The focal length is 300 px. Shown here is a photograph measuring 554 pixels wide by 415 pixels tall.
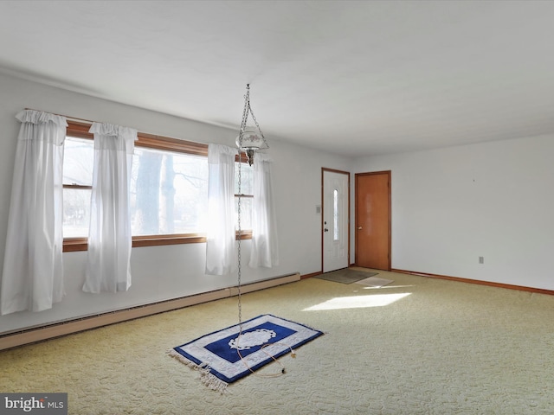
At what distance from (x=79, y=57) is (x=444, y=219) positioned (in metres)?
6.23

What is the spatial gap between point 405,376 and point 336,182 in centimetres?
481

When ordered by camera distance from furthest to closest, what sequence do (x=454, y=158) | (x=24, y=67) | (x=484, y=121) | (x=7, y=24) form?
(x=454, y=158) > (x=484, y=121) > (x=24, y=67) > (x=7, y=24)

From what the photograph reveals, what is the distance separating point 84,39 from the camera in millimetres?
2307

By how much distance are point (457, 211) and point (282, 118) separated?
13.0ft

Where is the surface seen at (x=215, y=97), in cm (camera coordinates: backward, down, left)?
(-347, -126, 71)

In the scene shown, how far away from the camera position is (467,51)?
96.0 inches

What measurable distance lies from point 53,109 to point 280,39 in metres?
2.59

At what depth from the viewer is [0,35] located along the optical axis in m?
2.27

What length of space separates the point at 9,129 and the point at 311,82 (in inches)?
118

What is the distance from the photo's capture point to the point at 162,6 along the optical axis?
75.5 inches

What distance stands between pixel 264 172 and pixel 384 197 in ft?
10.3

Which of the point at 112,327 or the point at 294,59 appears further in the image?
the point at 112,327

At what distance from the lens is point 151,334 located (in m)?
3.31

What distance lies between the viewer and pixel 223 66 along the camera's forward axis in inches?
107

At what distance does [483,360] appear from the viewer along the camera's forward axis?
2729 millimetres

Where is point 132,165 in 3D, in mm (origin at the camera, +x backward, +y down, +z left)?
(-3752, -518, 1788)

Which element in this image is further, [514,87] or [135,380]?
[514,87]

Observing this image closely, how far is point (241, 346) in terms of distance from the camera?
3000mm

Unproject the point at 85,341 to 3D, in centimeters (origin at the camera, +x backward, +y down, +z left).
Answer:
(-309, 137, 195)

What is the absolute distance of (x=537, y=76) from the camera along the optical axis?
289 cm

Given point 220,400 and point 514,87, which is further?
point 514,87

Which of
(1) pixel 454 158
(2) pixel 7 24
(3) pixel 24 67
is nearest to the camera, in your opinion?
(2) pixel 7 24
